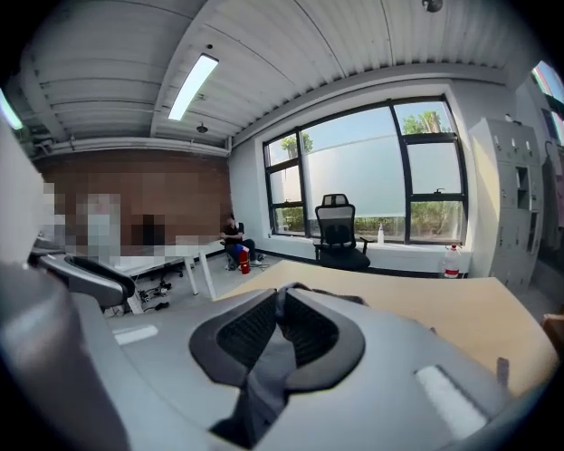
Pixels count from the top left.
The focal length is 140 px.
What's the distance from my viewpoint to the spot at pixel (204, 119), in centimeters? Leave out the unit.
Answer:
193
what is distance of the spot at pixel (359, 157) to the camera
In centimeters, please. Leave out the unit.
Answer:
177
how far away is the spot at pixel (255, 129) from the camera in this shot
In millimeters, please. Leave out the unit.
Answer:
2366
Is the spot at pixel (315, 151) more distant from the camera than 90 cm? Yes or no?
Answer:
yes
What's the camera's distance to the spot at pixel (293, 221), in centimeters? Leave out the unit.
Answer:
274
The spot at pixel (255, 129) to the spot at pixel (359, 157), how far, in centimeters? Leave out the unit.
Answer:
201
